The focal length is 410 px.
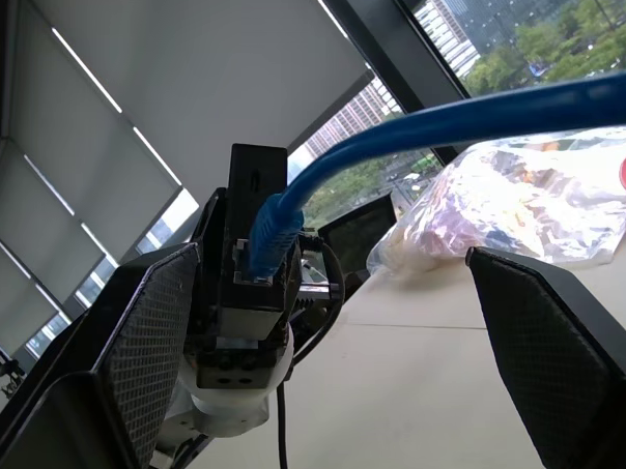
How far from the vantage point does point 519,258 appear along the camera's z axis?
3.45 inches

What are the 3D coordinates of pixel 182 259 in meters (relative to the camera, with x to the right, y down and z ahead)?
(-0.028, 0.005, 0.089)

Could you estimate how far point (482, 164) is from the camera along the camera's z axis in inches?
24.08

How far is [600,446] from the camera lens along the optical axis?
6.3 cm

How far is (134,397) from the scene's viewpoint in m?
0.067

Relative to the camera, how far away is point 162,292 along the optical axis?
78mm

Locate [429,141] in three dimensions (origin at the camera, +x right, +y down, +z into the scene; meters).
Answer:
(0.017, -0.014, 0.063)

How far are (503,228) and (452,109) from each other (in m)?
0.480

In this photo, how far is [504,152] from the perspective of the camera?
1.933 feet

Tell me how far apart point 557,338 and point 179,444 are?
9.94 inches

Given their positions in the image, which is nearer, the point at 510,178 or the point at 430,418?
the point at 430,418

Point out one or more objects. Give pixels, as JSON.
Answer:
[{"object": "blue Ethernet cable", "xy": [475, 116]}]

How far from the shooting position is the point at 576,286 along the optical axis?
0.075 metres

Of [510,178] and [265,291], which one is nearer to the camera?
[265,291]

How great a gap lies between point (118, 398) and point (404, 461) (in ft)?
1.096

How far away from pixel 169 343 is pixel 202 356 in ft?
0.370

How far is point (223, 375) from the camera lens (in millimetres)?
191

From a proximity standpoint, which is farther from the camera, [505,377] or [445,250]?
[445,250]
